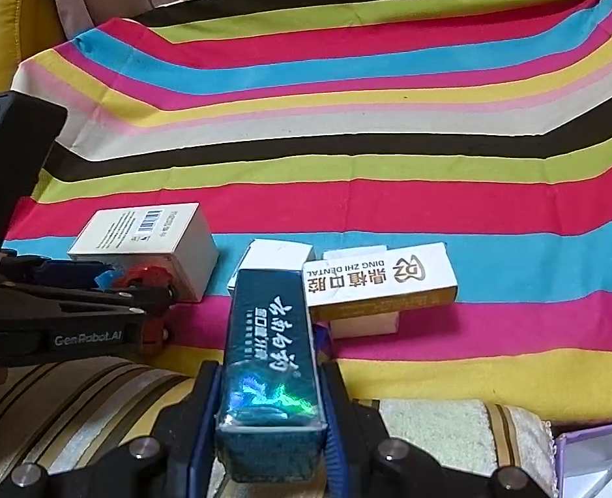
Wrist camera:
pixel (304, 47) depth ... 58 centimetres
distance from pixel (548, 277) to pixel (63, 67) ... 63 centimetres
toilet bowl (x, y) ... Not in the image
